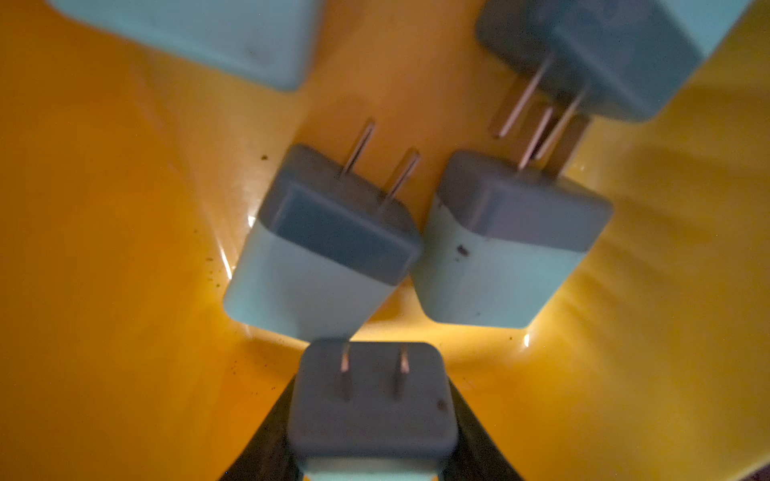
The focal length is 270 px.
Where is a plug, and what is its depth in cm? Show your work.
Pixel: (333, 247)
Edges: (262, 202), (410, 267)
Size in pixels = √((410 - 262)² + (267 - 202)²) = 162 px
True size ≈ 3.8 cm
Distance = focal length · true size / size in pixels = 270 · 3.8 / 162 = 6.3 cm
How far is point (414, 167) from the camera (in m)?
0.083
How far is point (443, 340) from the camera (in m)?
0.129
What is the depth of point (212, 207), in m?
0.083
